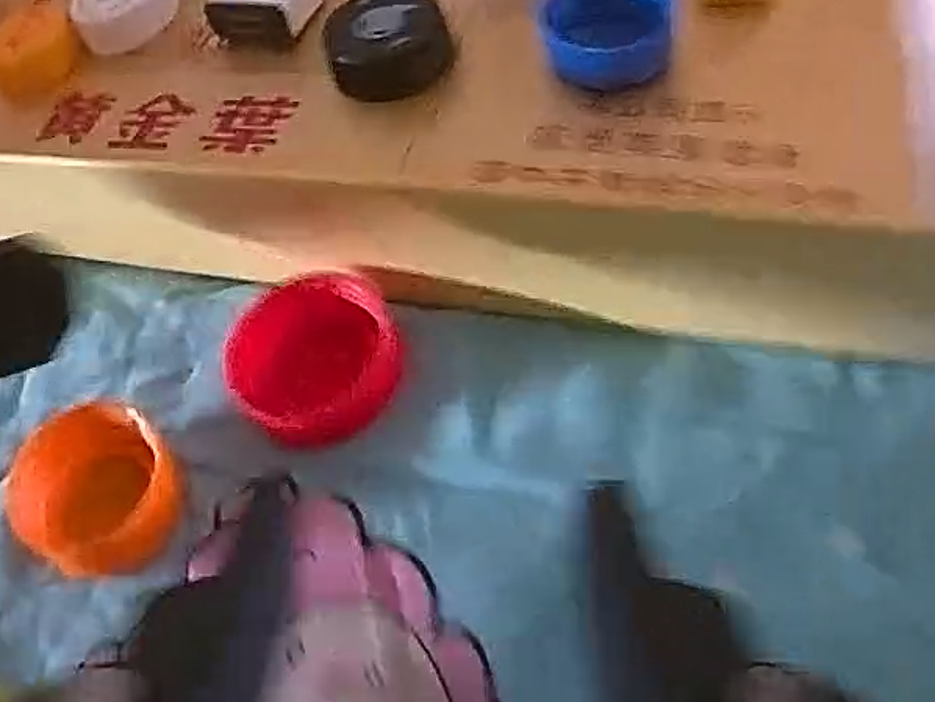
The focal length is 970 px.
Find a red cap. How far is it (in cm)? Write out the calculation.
Location: (308, 360)
Endpoints: (235, 399), (393, 320)
Size in the image = sqrt((393 - 235)^2 + (399 - 320)^2) = 177 px
Physical size ≈ 3.0 cm
Distance = focal length * physical size / size in the image = 970 * 3.0 / 177 = 16.4 cm
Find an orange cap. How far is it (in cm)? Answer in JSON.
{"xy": [91, 494], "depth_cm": 15.9}
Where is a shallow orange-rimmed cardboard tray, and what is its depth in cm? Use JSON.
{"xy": [813, 177], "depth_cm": 17.9}
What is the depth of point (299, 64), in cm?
23.4
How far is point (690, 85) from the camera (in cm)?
20.3
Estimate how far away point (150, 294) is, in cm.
19.3
